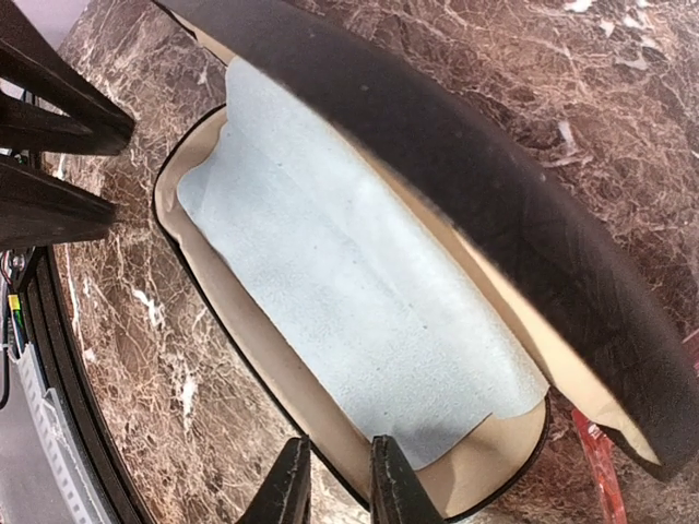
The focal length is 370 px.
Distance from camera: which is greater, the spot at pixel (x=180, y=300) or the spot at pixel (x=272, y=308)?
The spot at pixel (x=180, y=300).

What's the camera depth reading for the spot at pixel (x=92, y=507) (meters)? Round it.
Roughly 0.18 meters.

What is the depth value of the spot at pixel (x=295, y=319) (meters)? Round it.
Roughly 0.12 meters.

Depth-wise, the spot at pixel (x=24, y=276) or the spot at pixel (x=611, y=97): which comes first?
The spot at pixel (x=611, y=97).

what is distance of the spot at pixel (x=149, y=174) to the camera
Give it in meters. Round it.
Roughly 0.17 meters.

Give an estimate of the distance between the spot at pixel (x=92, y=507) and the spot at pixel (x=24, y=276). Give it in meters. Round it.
Roughly 0.19 meters.

